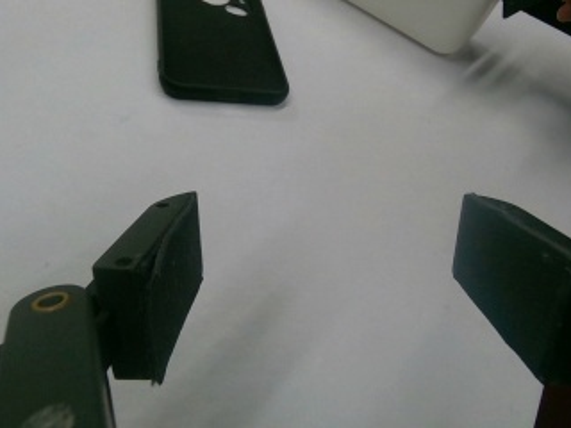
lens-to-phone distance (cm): 26.0
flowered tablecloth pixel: not in frame
